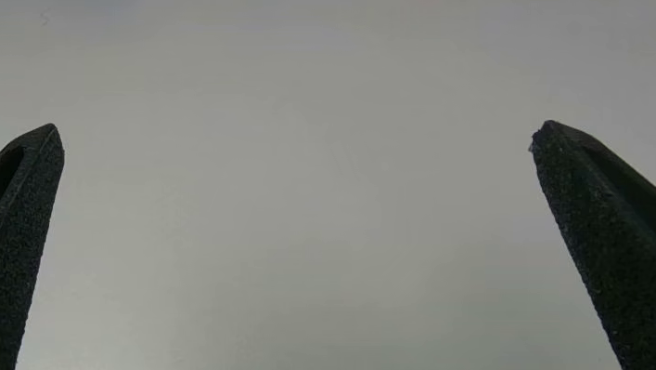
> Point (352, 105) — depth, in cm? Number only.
35.3
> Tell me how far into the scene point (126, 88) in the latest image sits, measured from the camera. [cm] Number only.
35.7
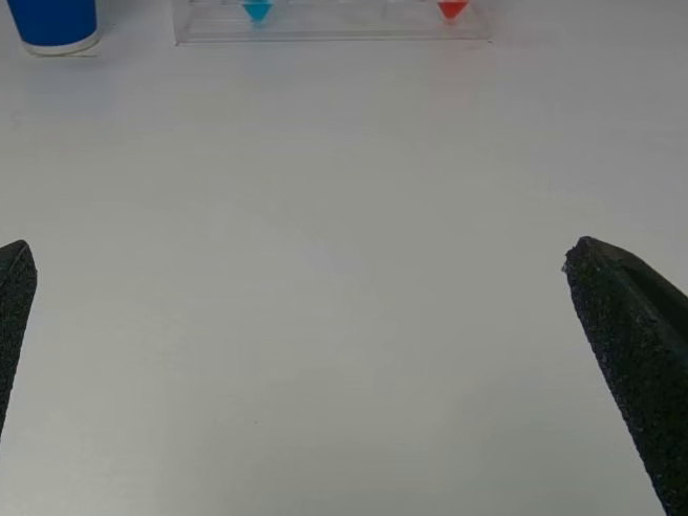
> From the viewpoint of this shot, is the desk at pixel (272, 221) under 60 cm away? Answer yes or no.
Yes.
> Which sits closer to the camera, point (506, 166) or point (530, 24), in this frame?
point (506, 166)
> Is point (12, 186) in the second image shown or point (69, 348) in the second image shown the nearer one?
point (69, 348) in the second image shown
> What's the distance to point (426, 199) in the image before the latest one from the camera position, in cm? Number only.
30.0
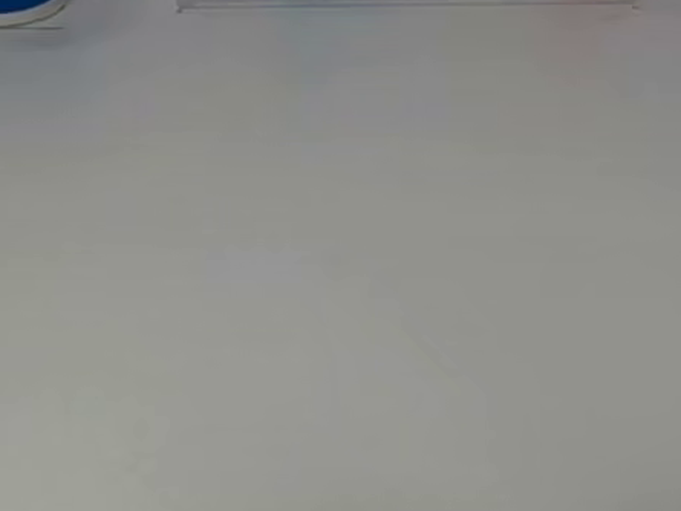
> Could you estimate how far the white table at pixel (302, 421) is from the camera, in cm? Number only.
29.2
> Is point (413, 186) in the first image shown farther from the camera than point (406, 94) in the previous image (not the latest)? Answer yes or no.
No.
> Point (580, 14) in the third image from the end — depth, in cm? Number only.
44.2
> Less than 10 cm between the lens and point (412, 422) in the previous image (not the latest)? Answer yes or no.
No.
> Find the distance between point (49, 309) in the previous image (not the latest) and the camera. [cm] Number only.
29.2
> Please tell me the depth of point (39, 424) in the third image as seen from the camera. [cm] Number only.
29.1
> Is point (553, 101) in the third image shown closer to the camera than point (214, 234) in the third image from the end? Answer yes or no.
No.
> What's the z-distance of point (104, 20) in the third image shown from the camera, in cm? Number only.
53.2
